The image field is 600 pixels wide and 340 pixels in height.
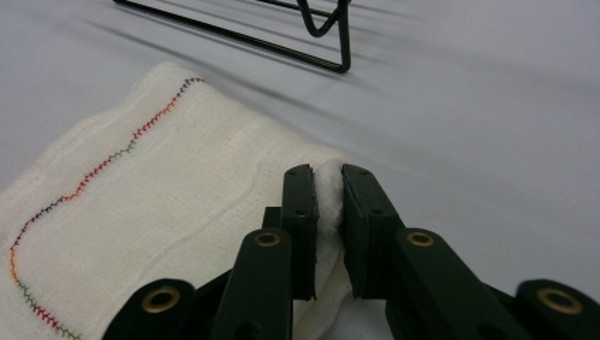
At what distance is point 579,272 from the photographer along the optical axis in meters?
0.097

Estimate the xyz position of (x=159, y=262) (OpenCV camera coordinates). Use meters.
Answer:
(-0.048, 0.032, 0.106)

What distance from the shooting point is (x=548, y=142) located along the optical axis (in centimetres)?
12.0

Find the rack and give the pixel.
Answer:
(326, 38)

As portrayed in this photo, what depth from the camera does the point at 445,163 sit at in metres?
0.123

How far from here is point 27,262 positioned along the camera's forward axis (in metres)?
0.119

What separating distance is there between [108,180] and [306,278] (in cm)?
11.3

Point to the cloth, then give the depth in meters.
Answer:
(154, 206), 0.124 meters

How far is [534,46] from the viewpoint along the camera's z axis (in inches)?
5.67

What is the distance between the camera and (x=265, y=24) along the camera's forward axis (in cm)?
18.6

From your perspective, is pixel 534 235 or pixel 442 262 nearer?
pixel 442 262

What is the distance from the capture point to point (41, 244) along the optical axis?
12.4 cm

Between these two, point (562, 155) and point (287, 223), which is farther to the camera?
point (562, 155)

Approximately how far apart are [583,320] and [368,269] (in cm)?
3.9

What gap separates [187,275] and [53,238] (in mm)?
69

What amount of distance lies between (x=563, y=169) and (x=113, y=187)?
0.184 metres

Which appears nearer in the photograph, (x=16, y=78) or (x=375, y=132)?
(x=375, y=132)

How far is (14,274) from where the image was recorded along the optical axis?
11.7 cm

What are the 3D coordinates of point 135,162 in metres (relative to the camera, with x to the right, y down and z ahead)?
(-0.077, -0.004, 0.144)
